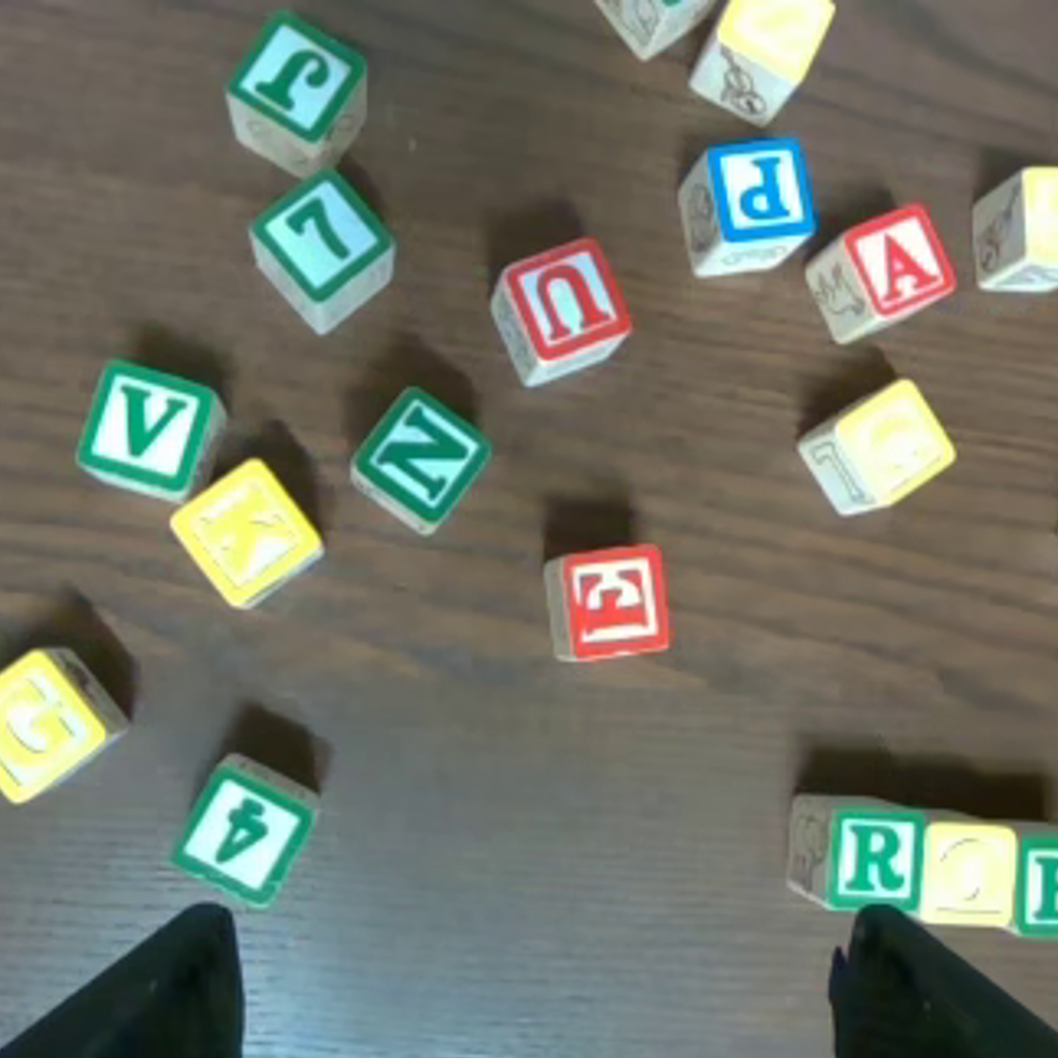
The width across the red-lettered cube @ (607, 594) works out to 33 mm.
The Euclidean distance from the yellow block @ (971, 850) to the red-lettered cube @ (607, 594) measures 135 mm.
